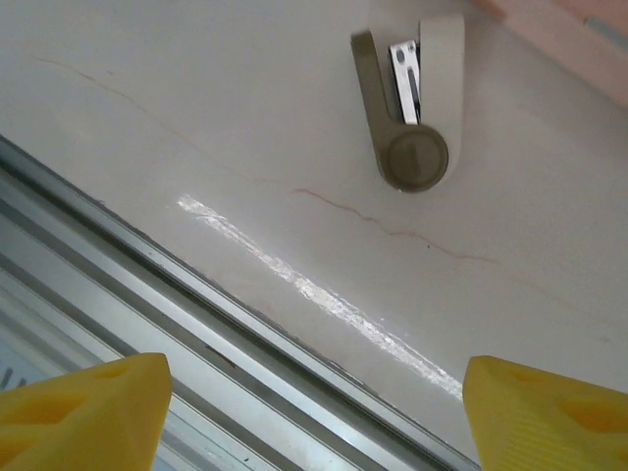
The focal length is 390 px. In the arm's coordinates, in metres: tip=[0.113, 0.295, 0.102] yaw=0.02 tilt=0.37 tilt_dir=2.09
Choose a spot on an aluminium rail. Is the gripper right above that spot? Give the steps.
Aluminium rail: pixel (147, 294)
Spot straight below the gripper: (351, 279)
Gap right in the picture ~ -0.107 m
Gap up in the picture ~ -0.014 m
Picture right, in the arm's axes = (cos(yaw), sin(yaw)) = (cos(0.02), sin(0.02)) = (1.000, 0.020)
Picture up, in the arm's axes = (-sin(yaw), cos(yaw)) = (-0.020, 1.000)
Move = gap right * picture right + gap up * picture up = -0.107 * (1.000, 0.020) + (-0.014) * (-0.020, 1.000) = (-0.107, -0.016) m
Target = tip + move = (0.113, 0.295) + (-0.107, -0.016) = (0.006, 0.279) m
Length of the move = sqrt((-0.107)**2 + (-0.016)**2) = 0.108 m
Lined up (within 0.02 m)? 0.108 >= 0.02, so no
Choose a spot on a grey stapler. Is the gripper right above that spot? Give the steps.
Grey stapler: pixel (407, 128)
Spot straight below the gripper: (351, 279)
Gap right in the picture ~ 0.022 m
Gap up in the picture ~ 0.067 m
Picture right, in the arm's axes = (cos(yaw), sin(yaw)) = (cos(0.02), sin(0.02)) = (1.000, 0.020)
Picture up, in the arm's axes = (-sin(yaw), cos(yaw)) = (-0.020, 1.000)
Move = gap right * picture right + gap up * picture up = 0.022 * (1.000, 0.020) + 0.067 * (-0.020, 1.000) = (0.021, 0.067) m
Target = tip + move = (0.113, 0.295) + (0.021, 0.067) = (0.134, 0.362) m
Length of the move = sqrt(0.021**2 + 0.067**2) = 0.070 m
Lined up (within 0.02 m)? 0.070 >= 0.02, so no
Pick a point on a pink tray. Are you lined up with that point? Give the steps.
Pink tray: pixel (559, 29)
Spot straight below the gripper: (351, 279)
Gap right in the picture ~ 0.080 m
Gap up in the picture ~ 0.105 m
Picture right, in the arm's axes = (cos(yaw), sin(yaw)) = (cos(0.02), sin(0.02)) = (1.000, 0.020)
Picture up, in the arm's axes = (-sin(yaw), cos(yaw)) = (-0.020, 1.000)
Move = gap right * picture right + gap up * picture up = 0.080 * (1.000, 0.020) + 0.105 * (-0.020, 1.000) = (0.078, 0.107) m
Target = tip + move = (0.113, 0.295) + (0.078, 0.107) = (0.191, 0.402) m
Length of the move = sqrt(0.078**2 + 0.107**2) = 0.132 m
Lined up (within 0.02 m)? 0.132 >= 0.02, so no
